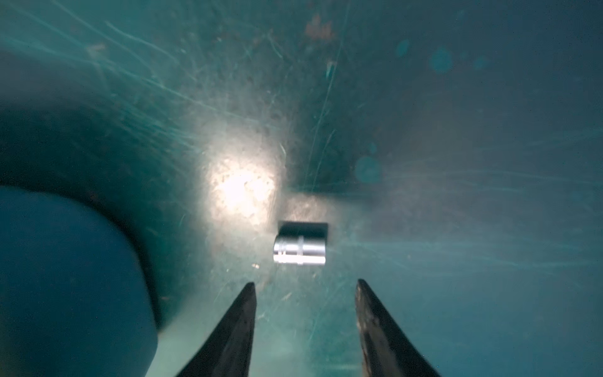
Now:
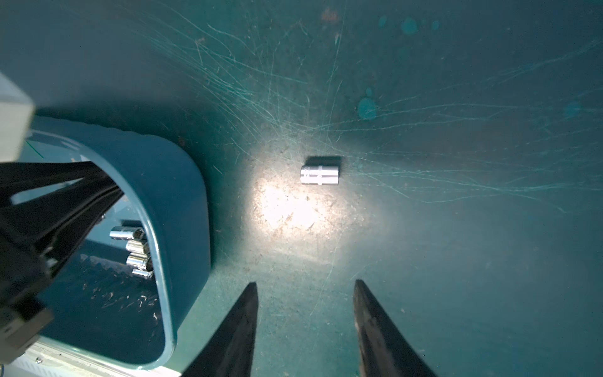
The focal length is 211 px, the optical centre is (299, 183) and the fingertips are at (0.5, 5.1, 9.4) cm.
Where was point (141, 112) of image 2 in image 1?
[19, 156]
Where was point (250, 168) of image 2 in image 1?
[202, 232]
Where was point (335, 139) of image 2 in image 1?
[322, 203]
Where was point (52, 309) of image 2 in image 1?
out of view
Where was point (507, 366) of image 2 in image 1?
out of view
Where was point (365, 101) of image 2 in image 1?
[366, 159]
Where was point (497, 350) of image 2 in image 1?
out of view
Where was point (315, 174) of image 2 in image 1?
[294, 250]
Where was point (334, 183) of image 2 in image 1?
[320, 262]
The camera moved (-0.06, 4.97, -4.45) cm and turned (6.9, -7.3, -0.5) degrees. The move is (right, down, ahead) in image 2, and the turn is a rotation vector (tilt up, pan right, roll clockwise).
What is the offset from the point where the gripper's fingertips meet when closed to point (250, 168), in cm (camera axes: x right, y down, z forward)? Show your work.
Same point in image 1: (202, 232)
Lens distortion: small
Corrected for the turn = (202, 232) rotated by (-6.9, 7.3, 0.5) degrees = (230, 256)
Disparity in y = 256 − 168 = 88 px
Pixels from centre = 256 − 183 = 73 px
Depth = (focal length × move down − pixels from centre × move ahead) / disparity = (211 × 4.97 − 73 × (-4.45)) / 88 = (1048.67 − (-324.85)) / 88 = 1373.52 / 88 = 15.6 cm
Right of the camera = (x − centre x) × depth / focal length = (250 − 299) × 15.6 / 211 = -3.6 cm
Down from the camera = (y − centre y) × depth / focal length = (168 − 183) × 15.6 / 211 = -1.1 cm
Offset = (right, down, depth) − fingertips = (-3.6, -1.1, 15.6) − (0.5, 5.1, 9.4) = (-4.1, -6.2, 6.2) cm
Would the fingertips close on that exact spot? no
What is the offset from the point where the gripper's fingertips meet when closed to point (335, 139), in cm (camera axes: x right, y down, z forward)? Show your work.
Same point in image 1: (322, 203)
Lens distortion: small
Corrected for the turn = (322, 203) rotated by (-6.9, 7.3, 0.5) degrees = (350, 230)
Disparity in y = 230 − 139 = 91 px
Pixels from centre = 230 − 183 = 47 px
Depth = (focal length × move down − pixels from centre × move ahead) / disparity = (211 × 4.97 − 47 × (-4.45)) / 91 = (1048.67 − (-209.15)) / 91 = 1257.82 / 91 = 13.8 cm
Right of the camera ≈ 2.3 cm
Down from the camera ≈ -2.7 cm
Offset = (right, down, depth) − fingertips = (2.3, -2.7, 13.8) − (0.5, 5.1, 9.4) = (1.8, -7.8, 4.4) cm
Would the fingertips close on that exact spot? no
